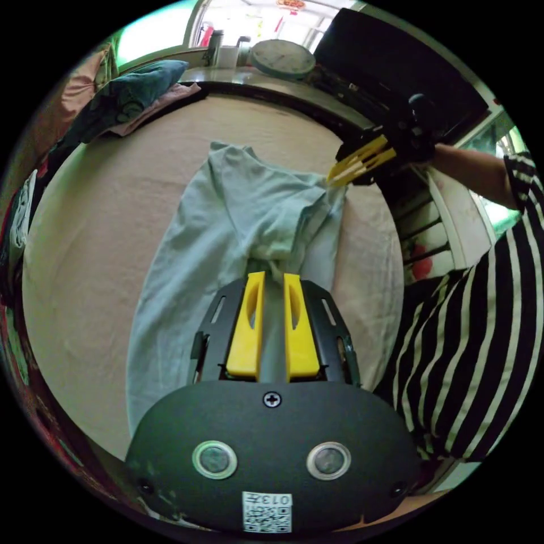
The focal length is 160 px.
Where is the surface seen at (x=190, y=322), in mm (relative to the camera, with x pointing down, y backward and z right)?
(60, -185, -108)

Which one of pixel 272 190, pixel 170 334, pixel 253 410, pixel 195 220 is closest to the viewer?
pixel 253 410

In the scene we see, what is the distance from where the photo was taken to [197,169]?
24.3cm

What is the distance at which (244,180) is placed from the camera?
25.5 cm

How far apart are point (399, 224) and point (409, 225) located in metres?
0.080

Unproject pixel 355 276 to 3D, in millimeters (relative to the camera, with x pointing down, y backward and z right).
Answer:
(1, -279, 155)

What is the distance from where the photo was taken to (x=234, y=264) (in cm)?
21.1

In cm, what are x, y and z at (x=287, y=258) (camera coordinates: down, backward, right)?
(-2.5, -21.4, 1.9)

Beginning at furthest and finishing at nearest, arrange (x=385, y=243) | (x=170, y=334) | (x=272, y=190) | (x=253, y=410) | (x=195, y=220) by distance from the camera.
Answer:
(x=385, y=243) > (x=272, y=190) > (x=195, y=220) > (x=170, y=334) > (x=253, y=410)

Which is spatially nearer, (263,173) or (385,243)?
(263,173)

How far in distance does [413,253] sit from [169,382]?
3.352 feet

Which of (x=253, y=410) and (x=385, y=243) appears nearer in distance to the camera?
(x=253, y=410)

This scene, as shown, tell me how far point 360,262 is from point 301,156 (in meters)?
0.289

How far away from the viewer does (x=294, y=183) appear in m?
0.259

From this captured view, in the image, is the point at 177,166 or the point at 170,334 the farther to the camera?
the point at 177,166

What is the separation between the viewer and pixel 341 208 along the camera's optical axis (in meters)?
0.292

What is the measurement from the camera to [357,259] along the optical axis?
291 mm

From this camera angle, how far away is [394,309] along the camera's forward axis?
29.5 cm

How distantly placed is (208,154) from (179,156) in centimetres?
6.3

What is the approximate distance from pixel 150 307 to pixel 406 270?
0.992 m

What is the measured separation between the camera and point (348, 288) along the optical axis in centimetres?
26.8

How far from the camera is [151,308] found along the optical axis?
0.176 m

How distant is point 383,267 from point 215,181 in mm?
387
